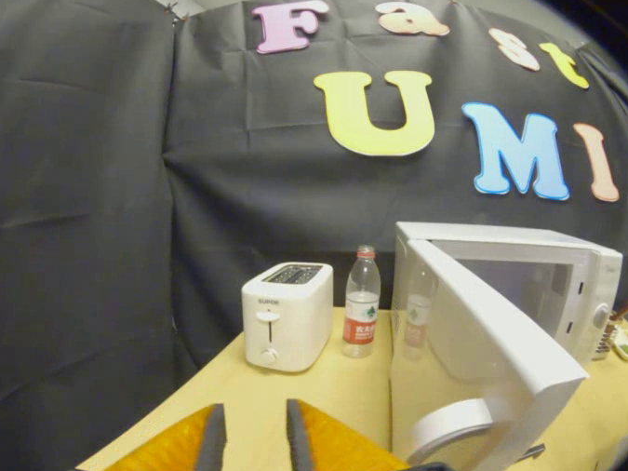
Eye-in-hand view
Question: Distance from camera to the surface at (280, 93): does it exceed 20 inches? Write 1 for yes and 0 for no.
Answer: 1

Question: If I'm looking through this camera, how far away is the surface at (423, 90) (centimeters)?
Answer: It's roughly 76.9 centimeters from the lens.

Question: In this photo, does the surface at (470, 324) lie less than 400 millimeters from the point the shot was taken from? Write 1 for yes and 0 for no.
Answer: 1

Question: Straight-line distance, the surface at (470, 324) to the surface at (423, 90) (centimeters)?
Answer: Just about 86.5 centimeters.

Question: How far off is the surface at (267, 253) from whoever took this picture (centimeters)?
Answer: 84.6 centimeters, roughly.

